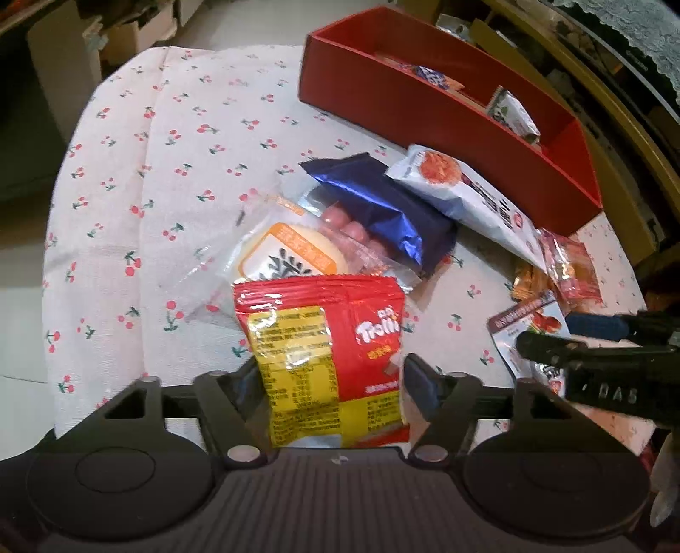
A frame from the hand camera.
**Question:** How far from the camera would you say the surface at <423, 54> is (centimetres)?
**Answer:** 31.3 centimetres

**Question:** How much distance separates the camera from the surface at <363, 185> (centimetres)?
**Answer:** 18.4 centimetres

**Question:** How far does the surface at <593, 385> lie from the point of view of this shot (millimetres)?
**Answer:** 117 millimetres

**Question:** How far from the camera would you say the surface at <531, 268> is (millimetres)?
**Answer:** 223 millimetres

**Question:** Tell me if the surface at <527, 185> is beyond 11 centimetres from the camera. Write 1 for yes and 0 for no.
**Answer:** 1

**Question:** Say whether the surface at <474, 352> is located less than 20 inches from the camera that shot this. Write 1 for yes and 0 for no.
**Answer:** 1

